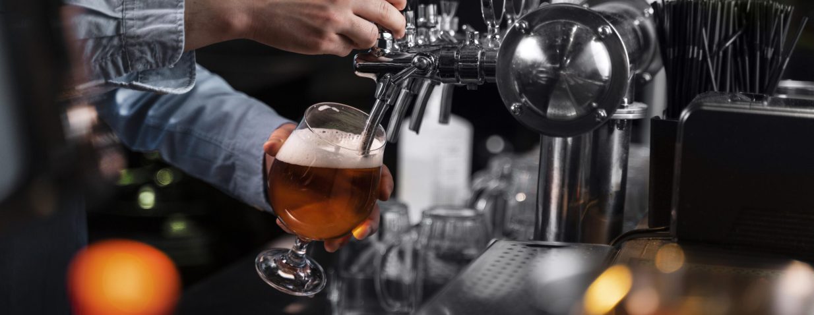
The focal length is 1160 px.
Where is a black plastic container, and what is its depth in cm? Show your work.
Location: (661, 170)
Edges: (658, 226), (664, 118)
Size in pixels = sqrt((664 - 658)**2 + (226 - 118)**2) = 108 px
Actual size ~ 9.7 cm
Depth = focal length * actual size / size in pixels = 1160 * 9.7 / 108 = 104.2 cm
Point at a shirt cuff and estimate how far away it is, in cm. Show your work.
Location: (162, 77)
Edges: (109, 84), (194, 72)
Size in pixels = sqrt((194 - 109)**2 + (84 - 72)**2) = 86 px
Actual size ~ 8.4 cm
Depth = focal length * actual size / size in pixels = 1160 * 8.4 / 86 = 113.3 cm
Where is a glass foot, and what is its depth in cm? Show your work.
Location: (291, 272)
Edges: (254, 259), (324, 285)
Size in pixels = sqrt((324 - 254)**2 + (285 - 259)**2) = 75 px
Actual size ~ 7.0 cm
Depth = focal length * actual size / size in pixels = 1160 * 7.0 / 75 = 108.3 cm
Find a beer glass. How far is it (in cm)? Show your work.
Location: (320, 190)
Edges: (284, 291), (349, 106)
Size in pixels = sqrt((349 - 284)**2 + (291 - 106)**2) = 196 px
Actual size ~ 17.7 cm
Depth = focal length * actual size / size in pixels = 1160 * 17.7 / 196 = 104.8 cm
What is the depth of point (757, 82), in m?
1.107
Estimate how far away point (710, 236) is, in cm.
93.6
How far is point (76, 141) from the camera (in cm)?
81.0
